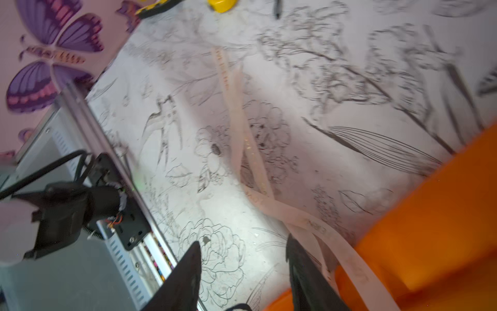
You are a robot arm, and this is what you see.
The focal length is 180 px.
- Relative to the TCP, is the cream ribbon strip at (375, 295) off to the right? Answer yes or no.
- yes
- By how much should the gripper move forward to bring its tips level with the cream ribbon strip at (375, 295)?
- 3.5 centimetres
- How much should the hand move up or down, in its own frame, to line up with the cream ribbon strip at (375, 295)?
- 11.6 centimetres down
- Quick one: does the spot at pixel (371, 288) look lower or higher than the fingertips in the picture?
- lower
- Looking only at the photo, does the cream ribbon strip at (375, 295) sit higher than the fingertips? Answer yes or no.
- no
